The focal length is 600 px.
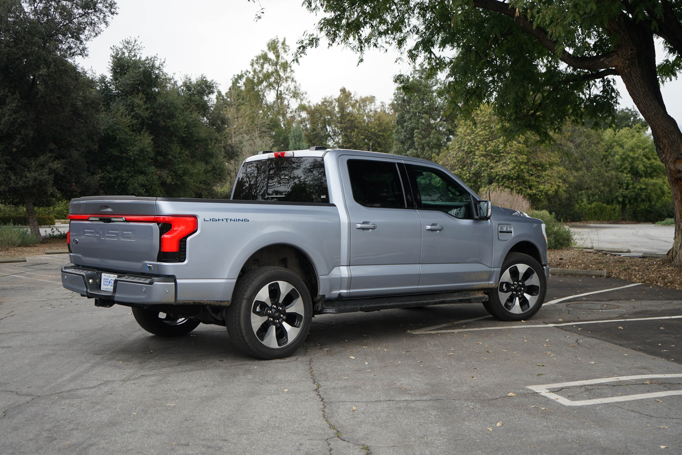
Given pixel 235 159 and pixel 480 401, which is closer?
pixel 480 401

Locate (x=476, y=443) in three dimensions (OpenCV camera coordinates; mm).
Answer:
(848, 1346, 3748)

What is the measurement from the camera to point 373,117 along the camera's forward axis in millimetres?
74250

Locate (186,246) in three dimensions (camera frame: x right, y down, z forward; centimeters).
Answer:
(-136, 17, 529)

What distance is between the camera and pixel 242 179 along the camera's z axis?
7.43 meters

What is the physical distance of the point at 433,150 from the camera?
57.3m

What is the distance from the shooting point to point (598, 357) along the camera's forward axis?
6.00 meters

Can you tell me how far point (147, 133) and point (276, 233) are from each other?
2412cm

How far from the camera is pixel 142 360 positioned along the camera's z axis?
5.92 meters

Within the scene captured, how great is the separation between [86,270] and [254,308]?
5.82ft

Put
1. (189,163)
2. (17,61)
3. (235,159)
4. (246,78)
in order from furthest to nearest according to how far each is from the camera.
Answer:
(246,78) → (235,159) → (189,163) → (17,61)

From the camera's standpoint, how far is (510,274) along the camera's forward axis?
26.1 ft

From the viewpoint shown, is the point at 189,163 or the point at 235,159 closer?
the point at 189,163

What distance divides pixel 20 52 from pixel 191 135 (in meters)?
11.4

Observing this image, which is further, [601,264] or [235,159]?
[235,159]

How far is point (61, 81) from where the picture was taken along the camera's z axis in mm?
21891

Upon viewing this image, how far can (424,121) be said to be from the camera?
5722cm

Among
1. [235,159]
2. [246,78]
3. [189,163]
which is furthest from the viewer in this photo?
[246,78]

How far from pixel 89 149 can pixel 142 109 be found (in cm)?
408

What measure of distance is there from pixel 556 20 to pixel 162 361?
7651 mm

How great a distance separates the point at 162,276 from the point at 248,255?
0.81 metres

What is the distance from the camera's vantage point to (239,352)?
622cm

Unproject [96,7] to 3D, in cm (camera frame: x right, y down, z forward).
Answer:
(-954, -856, 2342)
